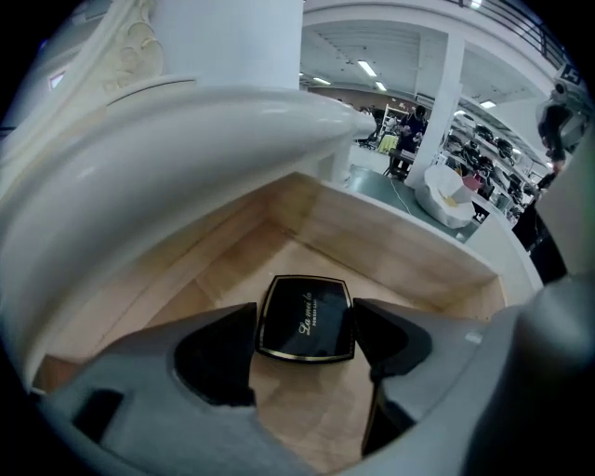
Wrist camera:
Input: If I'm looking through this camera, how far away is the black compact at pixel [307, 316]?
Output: 9.5 centimeters
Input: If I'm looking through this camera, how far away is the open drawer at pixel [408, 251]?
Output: 10.4 centimeters
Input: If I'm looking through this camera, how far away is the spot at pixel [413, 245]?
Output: 9.9 centimeters
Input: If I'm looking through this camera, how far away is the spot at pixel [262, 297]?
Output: 12.9 centimeters
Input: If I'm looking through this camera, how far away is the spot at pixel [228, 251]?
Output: 16.1 centimeters
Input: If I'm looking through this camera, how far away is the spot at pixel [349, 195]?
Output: 11.3 centimeters
